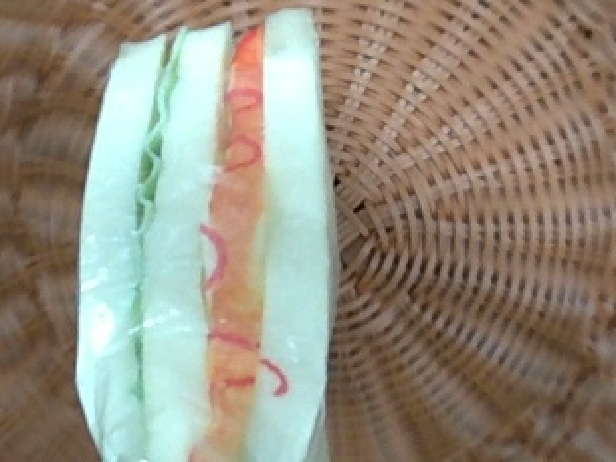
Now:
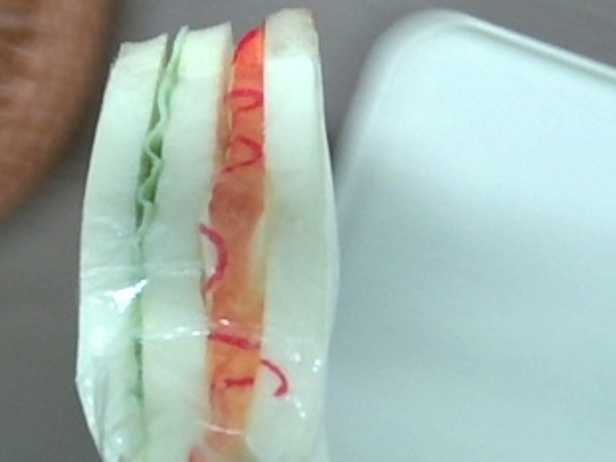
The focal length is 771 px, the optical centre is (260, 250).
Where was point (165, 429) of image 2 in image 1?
moved
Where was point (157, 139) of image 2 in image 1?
moved
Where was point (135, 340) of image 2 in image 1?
moved
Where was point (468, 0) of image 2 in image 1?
out of view
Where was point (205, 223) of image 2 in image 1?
moved
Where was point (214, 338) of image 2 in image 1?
moved
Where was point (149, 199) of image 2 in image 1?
moved
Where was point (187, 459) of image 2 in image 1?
moved
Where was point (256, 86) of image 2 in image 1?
moved
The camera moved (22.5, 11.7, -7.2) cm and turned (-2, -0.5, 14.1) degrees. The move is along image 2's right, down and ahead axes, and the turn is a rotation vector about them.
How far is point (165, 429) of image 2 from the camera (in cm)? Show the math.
Match in image 1: it moved, so can't triangulate
Estimated depth ≈ 13.1 cm
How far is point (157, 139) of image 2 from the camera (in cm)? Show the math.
Match in image 1: it moved, so can't triangulate
Estimated depth ≈ 15.3 cm
